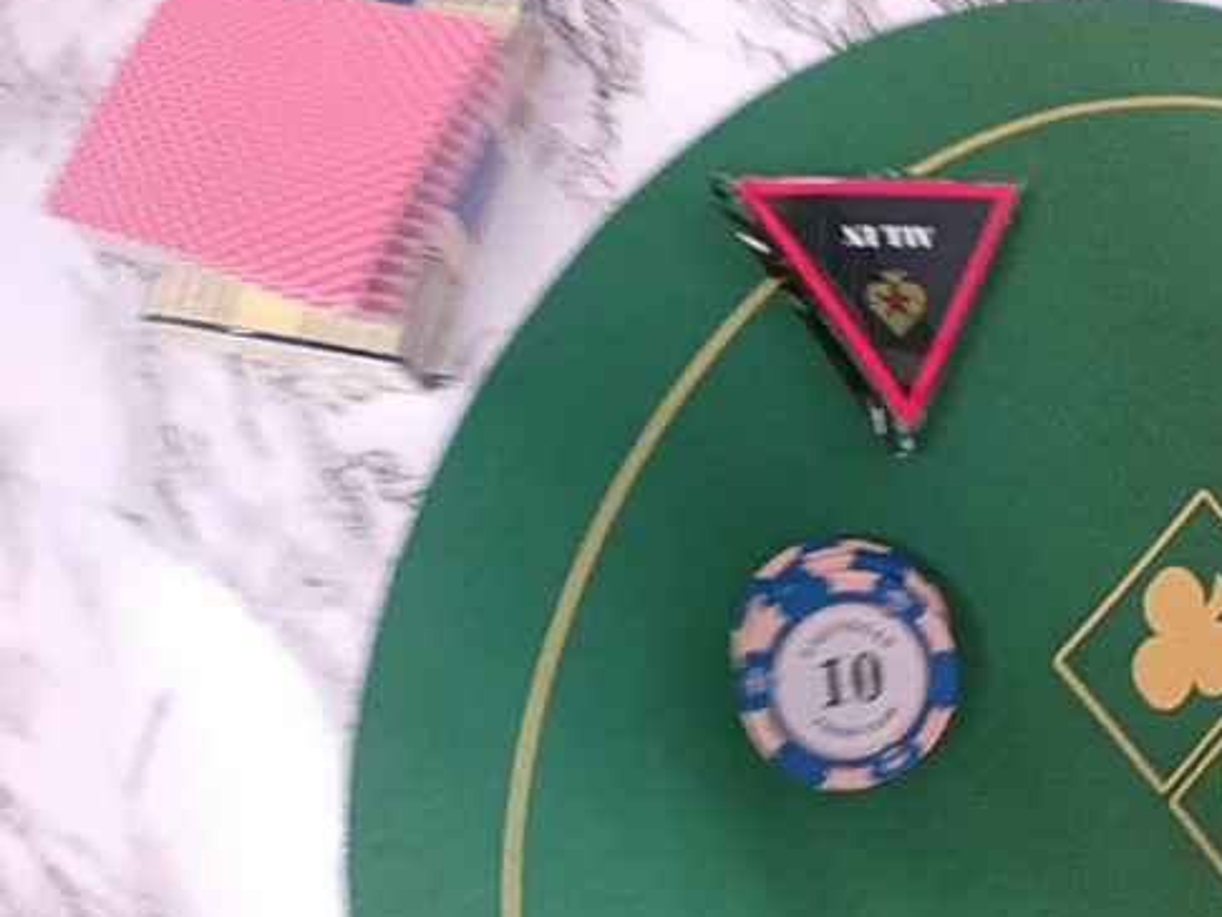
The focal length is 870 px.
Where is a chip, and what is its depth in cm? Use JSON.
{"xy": [840, 641], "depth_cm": 15.5}
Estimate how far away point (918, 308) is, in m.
0.166
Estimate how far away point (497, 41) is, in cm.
14.6
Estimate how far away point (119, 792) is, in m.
0.168
